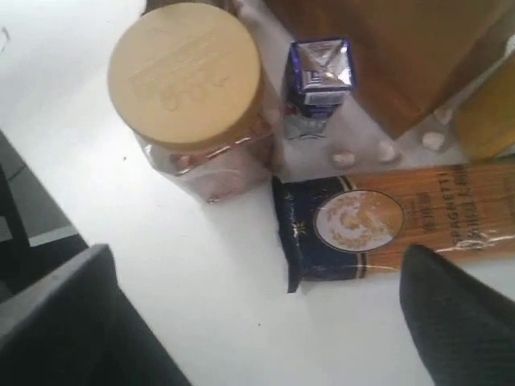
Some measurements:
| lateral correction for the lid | left |
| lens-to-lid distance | 23.1 centimetres |
